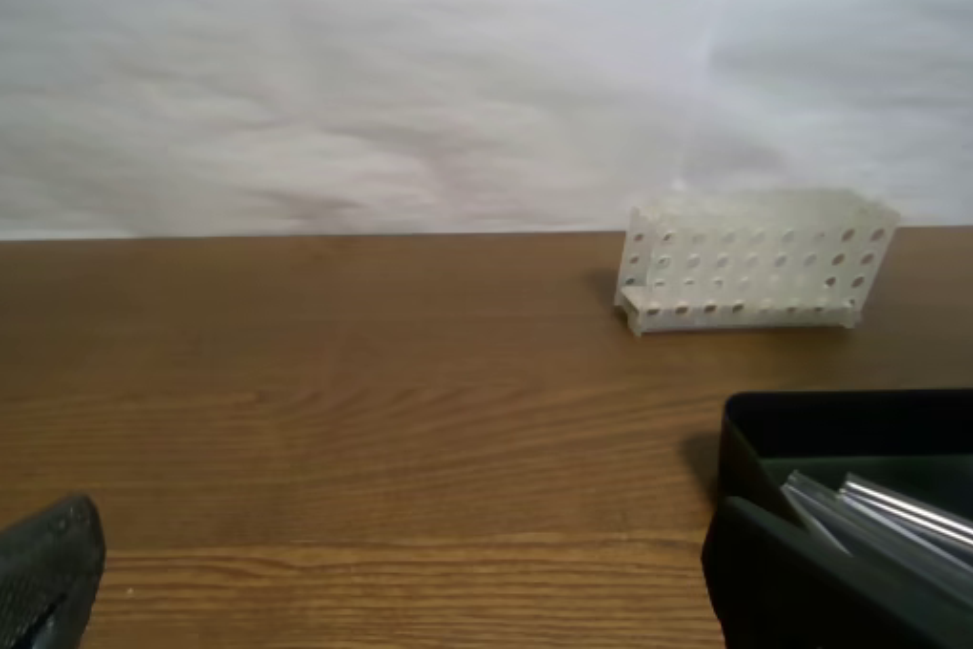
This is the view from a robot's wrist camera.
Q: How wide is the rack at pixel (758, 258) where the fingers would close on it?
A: 10.3 cm.
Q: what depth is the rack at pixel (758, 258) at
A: 44.7 cm.
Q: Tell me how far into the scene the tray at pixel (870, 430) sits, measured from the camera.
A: 34.3 cm.
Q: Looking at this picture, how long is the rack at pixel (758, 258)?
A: 19.2 cm.
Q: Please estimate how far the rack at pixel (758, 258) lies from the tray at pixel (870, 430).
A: 14.8 cm.
